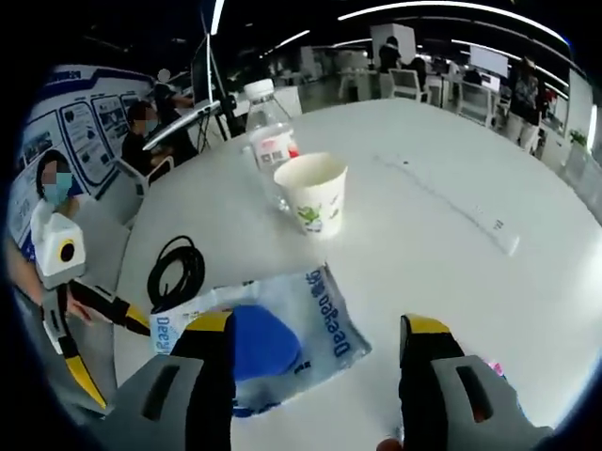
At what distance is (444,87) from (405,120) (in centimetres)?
305.7

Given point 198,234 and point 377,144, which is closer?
point 198,234

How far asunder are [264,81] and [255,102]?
0.027 meters

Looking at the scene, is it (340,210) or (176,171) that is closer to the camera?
(340,210)

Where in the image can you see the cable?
(176, 272)

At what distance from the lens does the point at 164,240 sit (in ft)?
0.929

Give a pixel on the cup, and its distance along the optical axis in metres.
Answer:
(317, 193), 0.178 metres

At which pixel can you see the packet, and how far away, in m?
[282, 324], 0.157 m

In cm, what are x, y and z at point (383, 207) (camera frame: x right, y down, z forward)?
(9.3, -3.0, 25.4)

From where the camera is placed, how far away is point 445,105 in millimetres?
2237

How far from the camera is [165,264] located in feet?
0.777

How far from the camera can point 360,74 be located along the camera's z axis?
3.081 metres

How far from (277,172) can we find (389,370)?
0.708ft

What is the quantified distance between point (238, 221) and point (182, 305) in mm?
149

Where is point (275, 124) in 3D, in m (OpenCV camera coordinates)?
(-0.042, -0.115, 0.193)

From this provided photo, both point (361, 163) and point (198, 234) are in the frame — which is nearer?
point (198, 234)

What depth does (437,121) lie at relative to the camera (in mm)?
491

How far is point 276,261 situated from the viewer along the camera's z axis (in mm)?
220

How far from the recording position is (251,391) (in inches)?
4.72

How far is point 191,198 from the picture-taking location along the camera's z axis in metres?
0.361
